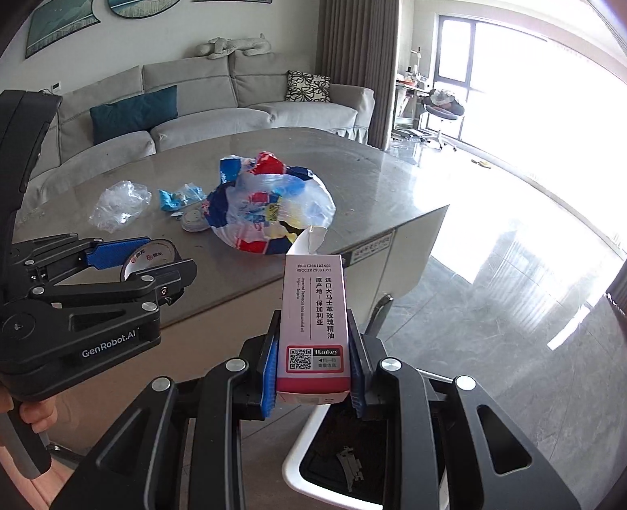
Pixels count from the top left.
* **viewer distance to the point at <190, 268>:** 14 cm
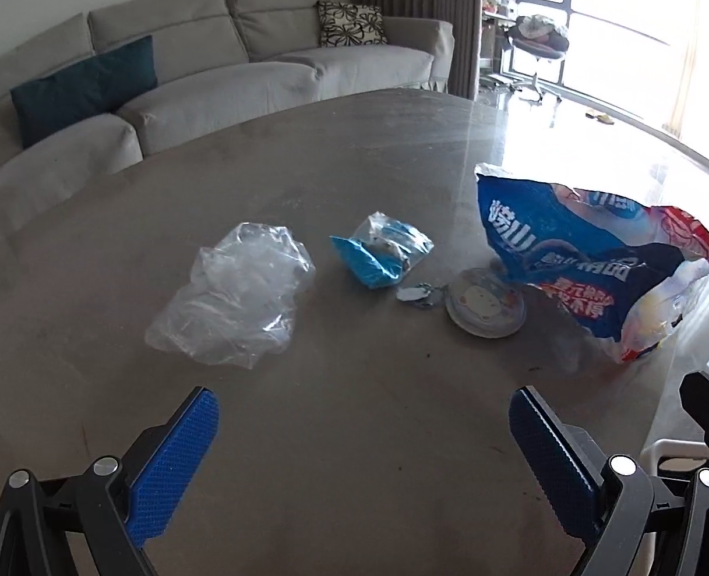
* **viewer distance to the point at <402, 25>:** 164 cm
